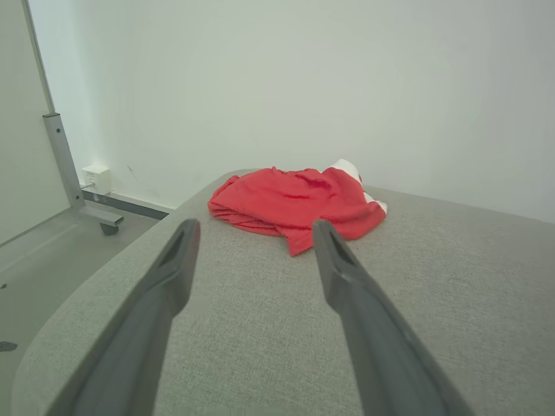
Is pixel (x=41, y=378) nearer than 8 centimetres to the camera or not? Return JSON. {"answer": false}
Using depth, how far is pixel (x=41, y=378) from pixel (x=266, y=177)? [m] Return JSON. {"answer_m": 0.332}
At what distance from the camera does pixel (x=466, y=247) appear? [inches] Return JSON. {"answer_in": 14.0}
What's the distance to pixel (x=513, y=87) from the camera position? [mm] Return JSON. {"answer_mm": 565}
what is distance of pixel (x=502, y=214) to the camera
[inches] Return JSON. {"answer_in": 18.0}
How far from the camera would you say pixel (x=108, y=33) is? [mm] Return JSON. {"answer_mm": 723}
